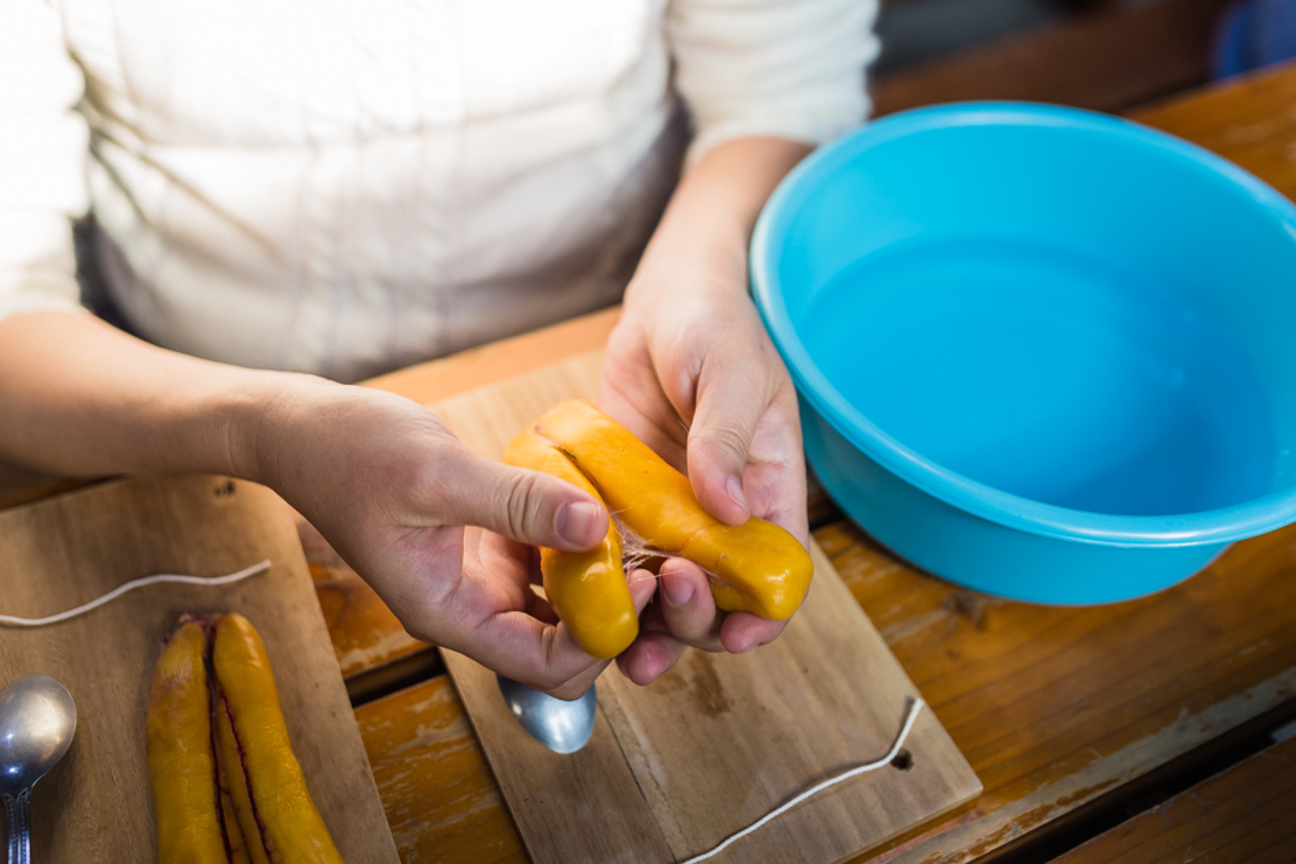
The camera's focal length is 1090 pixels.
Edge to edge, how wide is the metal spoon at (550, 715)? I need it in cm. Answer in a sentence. The metal spoon at (550, 715) is roughly 3.6 cm across.
